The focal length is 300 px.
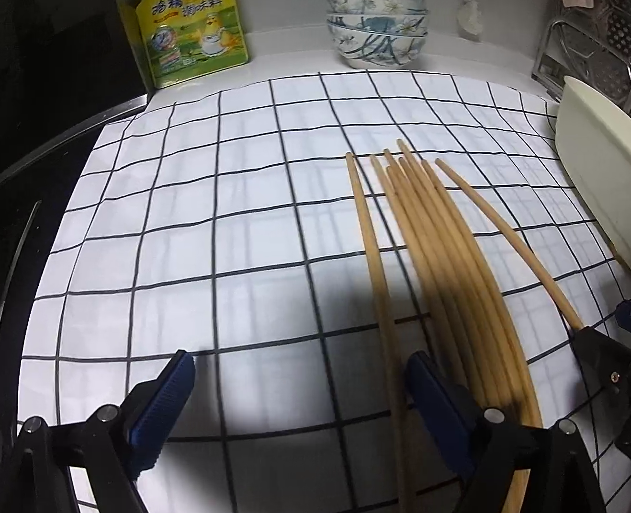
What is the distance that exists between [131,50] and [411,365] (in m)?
0.393

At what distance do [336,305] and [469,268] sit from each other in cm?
7.5

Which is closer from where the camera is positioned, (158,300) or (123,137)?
(158,300)

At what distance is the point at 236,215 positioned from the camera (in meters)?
0.165

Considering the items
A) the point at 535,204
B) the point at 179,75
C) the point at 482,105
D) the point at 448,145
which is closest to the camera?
the point at 535,204

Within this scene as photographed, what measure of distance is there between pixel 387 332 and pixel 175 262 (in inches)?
4.51

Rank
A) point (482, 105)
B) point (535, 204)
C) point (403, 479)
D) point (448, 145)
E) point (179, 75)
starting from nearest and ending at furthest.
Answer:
point (403, 479) < point (535, 204) < point (448, 145) < point (482, 105) < point (179, 75)

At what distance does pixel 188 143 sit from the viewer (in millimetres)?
205

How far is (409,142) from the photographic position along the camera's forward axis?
8.07 inches

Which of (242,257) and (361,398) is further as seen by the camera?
(242,257)

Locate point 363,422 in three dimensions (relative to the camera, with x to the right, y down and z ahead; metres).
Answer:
(0.020, 0.067, 0.104)

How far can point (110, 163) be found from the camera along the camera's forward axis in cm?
19.8

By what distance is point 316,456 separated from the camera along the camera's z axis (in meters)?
0.096

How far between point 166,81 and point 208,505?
0.424 meters

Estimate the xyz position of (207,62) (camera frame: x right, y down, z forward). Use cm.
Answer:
(-13.2, -25.2, 29.6)

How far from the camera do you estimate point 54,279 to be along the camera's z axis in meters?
0.133

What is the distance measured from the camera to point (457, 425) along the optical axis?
65mm

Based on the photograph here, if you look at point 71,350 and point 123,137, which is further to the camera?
point 123,137

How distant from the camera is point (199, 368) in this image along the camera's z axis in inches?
4.57

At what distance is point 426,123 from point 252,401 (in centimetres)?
24.1

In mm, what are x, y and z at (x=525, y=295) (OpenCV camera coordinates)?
(119, 20, 134)

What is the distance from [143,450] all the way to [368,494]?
3.37 inches

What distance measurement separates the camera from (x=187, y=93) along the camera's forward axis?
282mm
